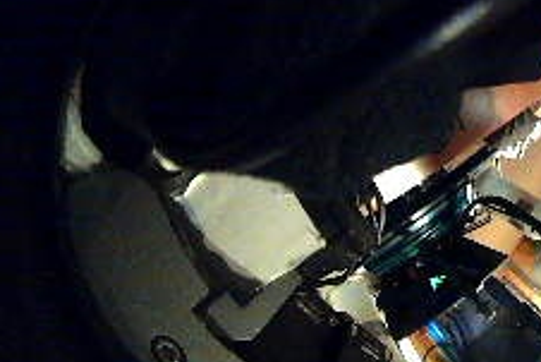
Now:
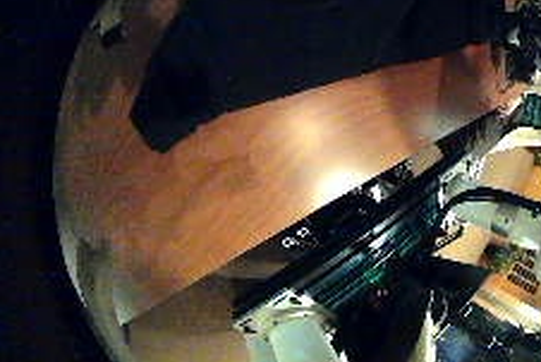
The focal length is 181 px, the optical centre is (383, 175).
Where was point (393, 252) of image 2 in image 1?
[429, 233]
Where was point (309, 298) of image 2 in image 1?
[363, 266]
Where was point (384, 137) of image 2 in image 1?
[415, 162]
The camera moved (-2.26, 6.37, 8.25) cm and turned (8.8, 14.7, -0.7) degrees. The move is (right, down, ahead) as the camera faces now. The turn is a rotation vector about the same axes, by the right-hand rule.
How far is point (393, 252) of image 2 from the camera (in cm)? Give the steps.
In image 1: (429, 233)
Lens distortion: small
Without the rotation = (429, 233) rotated by (-8.8, -14.7, 0.7) degrees = (382, 263)
Disparity in x = 382 - 393 = -11 px
Pixels from centre = 382 - 383 = -1 px
Depth = (focal length · move right - pixels from centre · move ahead) / disparity = (181 · (-2.26) - (-1) · 8.25) / (-11) = (-409.06 - (-8.25)) / (-11) = -400.81 / (-11) = 36.4 cm
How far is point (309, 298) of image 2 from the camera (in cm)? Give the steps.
In image 1: (363, 266)
Lens distortion: too large to triangulate
Estimated depth ≈ 25.0 cm
